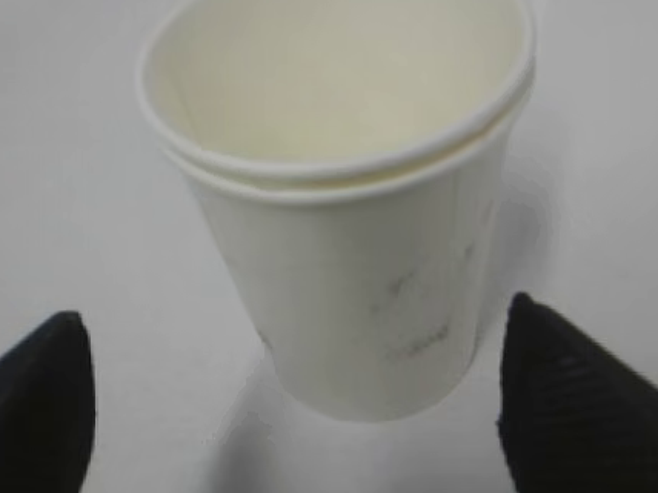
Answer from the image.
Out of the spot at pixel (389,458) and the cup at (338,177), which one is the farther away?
The spot at pixel (389,458)
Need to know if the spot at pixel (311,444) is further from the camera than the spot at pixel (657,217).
Nope
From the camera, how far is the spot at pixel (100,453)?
Approx. 0.184 meters
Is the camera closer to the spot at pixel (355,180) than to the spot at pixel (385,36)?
Yep
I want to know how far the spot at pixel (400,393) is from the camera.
Approx. 0.172 meters
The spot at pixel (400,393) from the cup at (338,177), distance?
Approx. 0.072 meters
